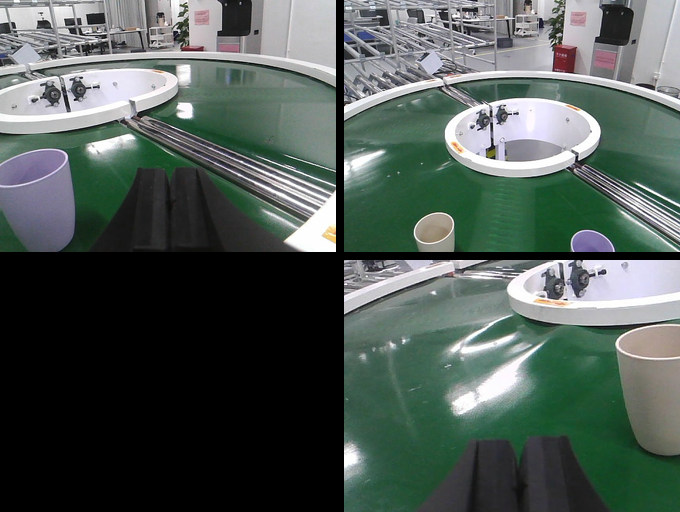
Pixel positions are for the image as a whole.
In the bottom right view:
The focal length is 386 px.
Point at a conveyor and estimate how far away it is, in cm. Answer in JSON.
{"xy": [432, 378], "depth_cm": 59.2}
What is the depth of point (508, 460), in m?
0.105
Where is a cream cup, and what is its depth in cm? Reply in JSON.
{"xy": [664, 390], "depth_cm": 30.7}
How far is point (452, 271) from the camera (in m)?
1.417
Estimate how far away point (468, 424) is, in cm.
45.3
